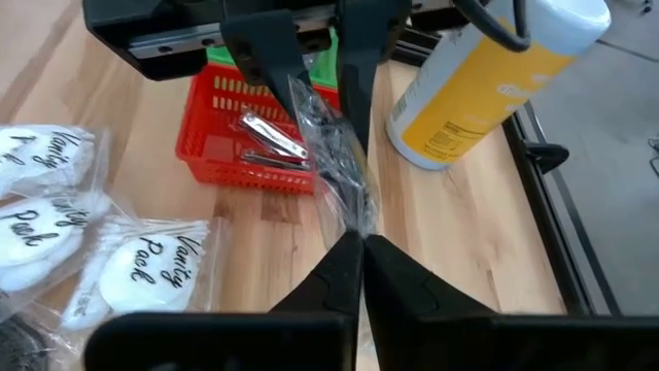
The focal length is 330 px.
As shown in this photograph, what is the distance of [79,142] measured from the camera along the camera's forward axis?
0.273 metres

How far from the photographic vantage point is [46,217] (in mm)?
238

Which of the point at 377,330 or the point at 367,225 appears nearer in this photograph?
the point at 377,330

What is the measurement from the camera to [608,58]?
3077 mm

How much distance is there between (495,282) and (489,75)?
8.77 inches

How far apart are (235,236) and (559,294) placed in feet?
1.237

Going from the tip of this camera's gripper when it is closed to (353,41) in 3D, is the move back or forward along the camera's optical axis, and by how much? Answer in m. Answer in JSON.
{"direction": "forward", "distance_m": 0.032}

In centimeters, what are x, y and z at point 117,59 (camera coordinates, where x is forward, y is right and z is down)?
(35.6, -22.7, -13.7)

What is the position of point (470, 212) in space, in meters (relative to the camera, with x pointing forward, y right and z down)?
(0.411, 0.172, 0.031)

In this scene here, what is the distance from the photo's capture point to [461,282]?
35.8cm

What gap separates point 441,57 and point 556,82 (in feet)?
9.345

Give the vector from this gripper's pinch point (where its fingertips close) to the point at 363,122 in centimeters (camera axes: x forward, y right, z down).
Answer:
(3.8, 0.4, -4.7)

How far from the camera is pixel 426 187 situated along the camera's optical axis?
0.409 m

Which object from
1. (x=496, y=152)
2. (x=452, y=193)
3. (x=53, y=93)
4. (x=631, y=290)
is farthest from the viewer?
(x=631, y=290)

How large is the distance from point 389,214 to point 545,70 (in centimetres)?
19.6

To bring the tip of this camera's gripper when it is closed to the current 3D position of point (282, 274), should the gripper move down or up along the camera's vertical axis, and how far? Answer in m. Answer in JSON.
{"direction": "down", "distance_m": 0.060}

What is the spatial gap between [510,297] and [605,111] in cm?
299.9

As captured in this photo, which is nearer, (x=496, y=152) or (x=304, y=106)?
(x=304, y=106)

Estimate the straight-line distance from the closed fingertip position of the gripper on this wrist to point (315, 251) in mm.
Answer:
219

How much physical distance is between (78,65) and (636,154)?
3.216m

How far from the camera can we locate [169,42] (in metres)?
0.151

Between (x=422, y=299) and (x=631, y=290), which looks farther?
(x=631, y=290)

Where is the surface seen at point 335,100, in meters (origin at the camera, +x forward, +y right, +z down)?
(0.357, 0.006, -0.092)

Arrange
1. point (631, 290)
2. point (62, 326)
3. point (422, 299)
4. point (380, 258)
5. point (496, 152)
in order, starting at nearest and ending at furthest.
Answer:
1. point (422, 299)
2. point (380, 258)
3. point (62, 326)
4. point (496, 152)
5. point (631, 290)

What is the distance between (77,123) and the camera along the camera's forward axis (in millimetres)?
308

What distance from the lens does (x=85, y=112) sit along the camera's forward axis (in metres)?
0.315

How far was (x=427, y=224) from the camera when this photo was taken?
1.253ft
